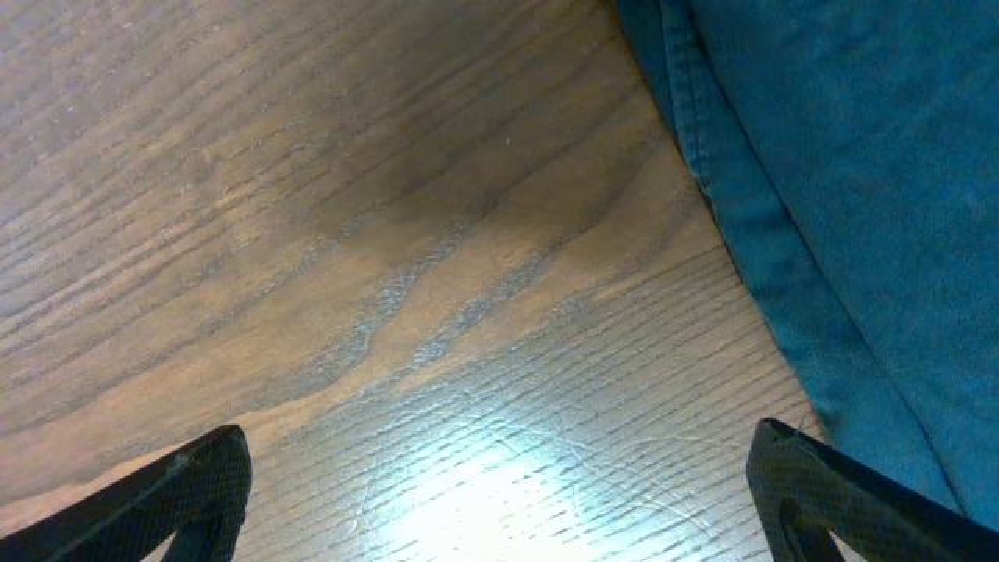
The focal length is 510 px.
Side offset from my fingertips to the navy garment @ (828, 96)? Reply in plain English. The side-to-side move that centers the gripper on the navy garment @ (828, 96) is 10.2 centimetres to the right.
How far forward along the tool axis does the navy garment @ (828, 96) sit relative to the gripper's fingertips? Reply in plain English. The remaining forward travel before the fingers are even with the navy garment @ (828, 96) is 9.2 centimetres.
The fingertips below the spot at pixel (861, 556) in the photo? No.
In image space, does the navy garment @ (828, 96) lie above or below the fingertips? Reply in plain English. The navy garment @ (828, 96) appears above the fingertips in the shot.
